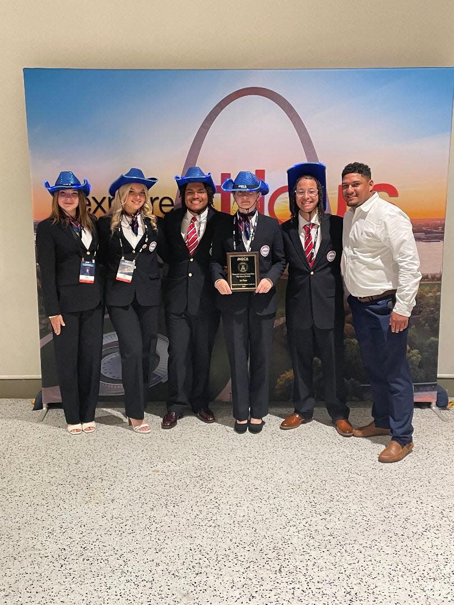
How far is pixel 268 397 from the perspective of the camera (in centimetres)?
411

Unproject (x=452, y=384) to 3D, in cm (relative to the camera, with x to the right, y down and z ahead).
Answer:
(192, 69, 448)

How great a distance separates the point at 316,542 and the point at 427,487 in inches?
35.1

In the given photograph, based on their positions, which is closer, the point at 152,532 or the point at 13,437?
the point at 152,532

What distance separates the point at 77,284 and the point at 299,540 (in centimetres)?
216

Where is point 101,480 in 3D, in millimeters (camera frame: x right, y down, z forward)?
(-753, 1069, 3158)

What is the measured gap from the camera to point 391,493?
3.00 meters

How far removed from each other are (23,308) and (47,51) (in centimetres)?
202

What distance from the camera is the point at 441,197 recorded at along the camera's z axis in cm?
398

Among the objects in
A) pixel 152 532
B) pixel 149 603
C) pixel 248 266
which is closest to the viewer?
pixel 149 603

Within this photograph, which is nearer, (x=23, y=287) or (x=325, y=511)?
(x=325, y=511)

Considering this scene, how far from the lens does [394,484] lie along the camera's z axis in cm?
310

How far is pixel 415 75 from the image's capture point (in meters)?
3.85

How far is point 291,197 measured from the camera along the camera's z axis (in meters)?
3.68

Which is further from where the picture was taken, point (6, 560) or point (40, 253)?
point (40, 253)

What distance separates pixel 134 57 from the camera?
402 centimetres

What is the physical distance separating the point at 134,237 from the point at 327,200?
4.89 feet

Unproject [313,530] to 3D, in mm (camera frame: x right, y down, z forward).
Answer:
(437, 1153, 2664)

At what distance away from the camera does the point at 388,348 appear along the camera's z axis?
341 cm

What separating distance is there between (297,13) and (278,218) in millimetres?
1528

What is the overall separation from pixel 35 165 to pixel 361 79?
2.50 metres

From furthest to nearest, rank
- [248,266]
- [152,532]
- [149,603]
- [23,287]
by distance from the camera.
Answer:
[23,287]
[248,266]
[152,532]
[149,603]

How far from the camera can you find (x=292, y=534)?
8.65 feet
